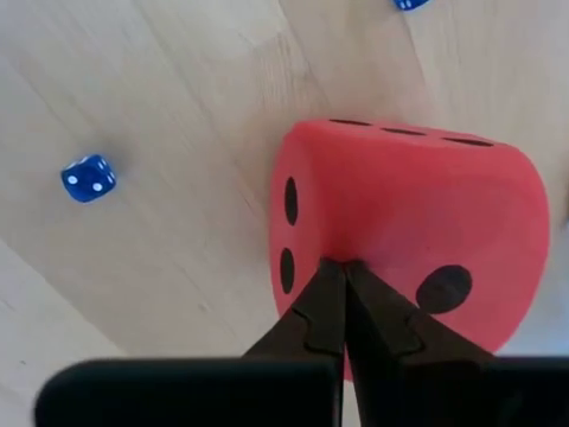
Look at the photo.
Please tell me the depth of the red die located at x=406, y=231 as seen from the camera. Report lengths in meters.
0.100 m
What's the camera's distance to pixel x=119, y=345? Report lengths in meters.
0.176 m
Compute the norm of the vector from pixel x=408, y=74 to the red die located at x=406, y=231. Report lengths in meters.
0.093 m
Tell me the distance from the viewpoint to pixel x=164, y=242. Report lengths in meters.
0.164 m
Compute the depth of pixel x=408, y=74 in camera coordinates. Report lengths in meters.
0.163 m
How far into the scene is pixel x=331, y=409, counting from the camera? Report lengths in meters.
0.036 m
How far off is pixel x=277, y=44 from whoever took this picture? Report lengths in meters.
0.146 m
